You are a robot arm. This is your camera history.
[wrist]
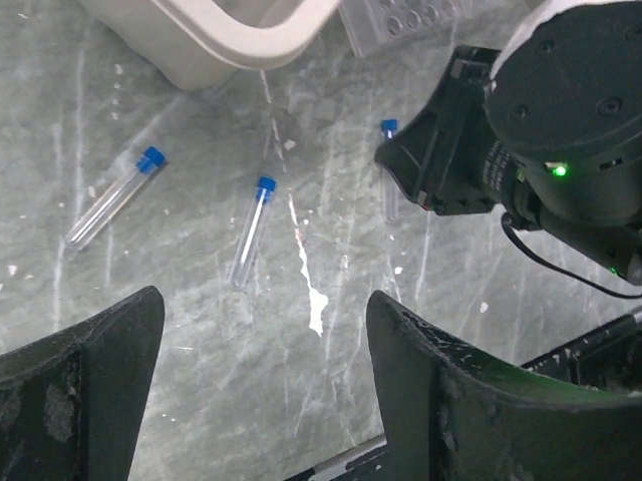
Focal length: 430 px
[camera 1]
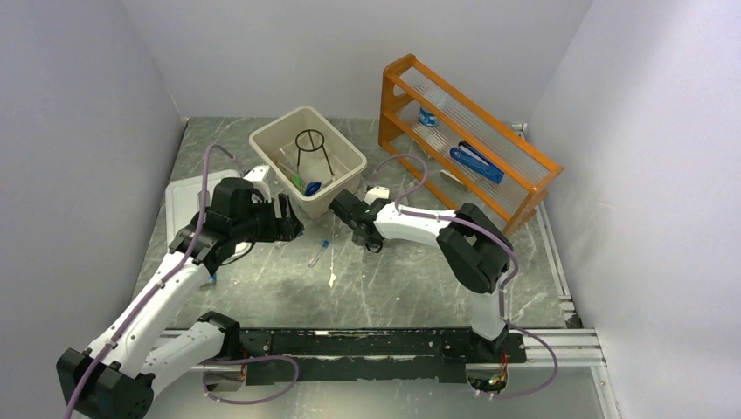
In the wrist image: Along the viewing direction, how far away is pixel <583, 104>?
5.7 inches
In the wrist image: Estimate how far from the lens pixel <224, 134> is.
12.1 inches
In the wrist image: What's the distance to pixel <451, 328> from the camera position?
16.1 inches
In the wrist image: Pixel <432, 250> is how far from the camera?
15.6 inches
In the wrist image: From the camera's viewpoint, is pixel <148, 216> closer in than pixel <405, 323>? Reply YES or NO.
NO
